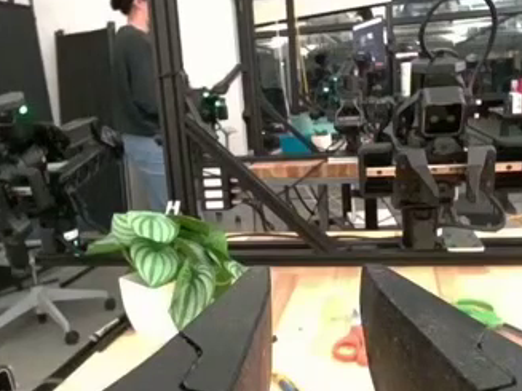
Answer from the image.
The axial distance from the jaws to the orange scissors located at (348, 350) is 35 cm.
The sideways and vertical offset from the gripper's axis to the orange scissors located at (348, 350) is 6 cm to the right and 26 cm down.
